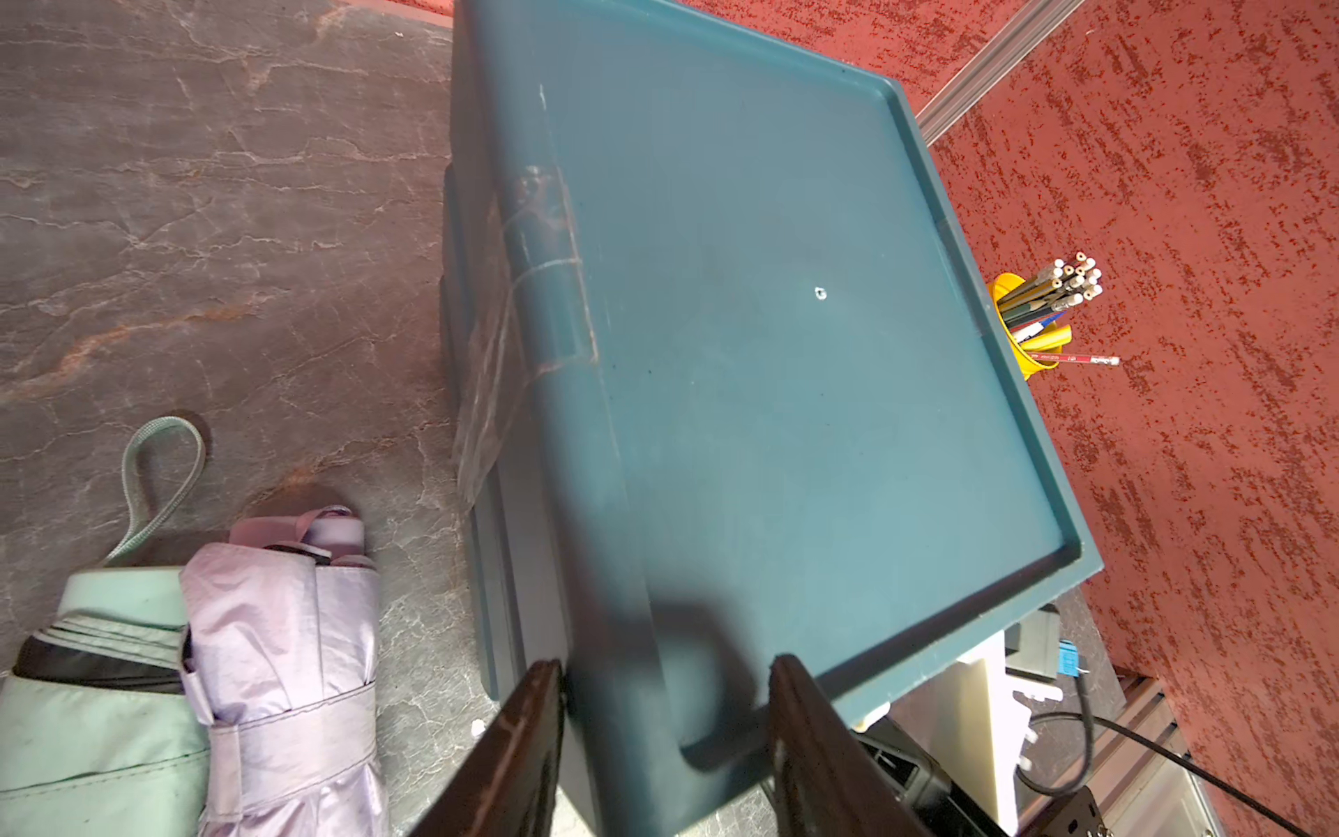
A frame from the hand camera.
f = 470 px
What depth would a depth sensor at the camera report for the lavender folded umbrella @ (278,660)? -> 0.187 m.
